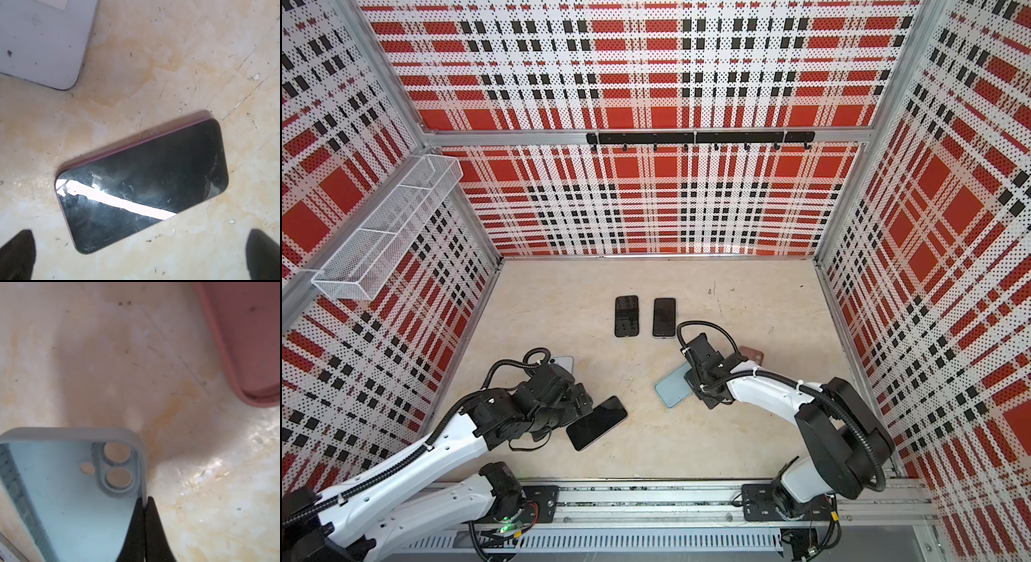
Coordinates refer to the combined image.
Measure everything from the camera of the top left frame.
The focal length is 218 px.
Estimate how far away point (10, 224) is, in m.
0.161
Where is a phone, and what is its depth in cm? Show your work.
Location: (144, 186)
Edge pixels: (62, 213), (223, 150)
Apparent span = √((223 - 62)² + (213 - 150)²) = 173 px
True span ≈ 14.6 cm
Distance = focal length × true span / apparent span = 218 × 14.6 / 173 = 18.4 cm
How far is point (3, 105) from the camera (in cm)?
15.0
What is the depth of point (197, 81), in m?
0.195
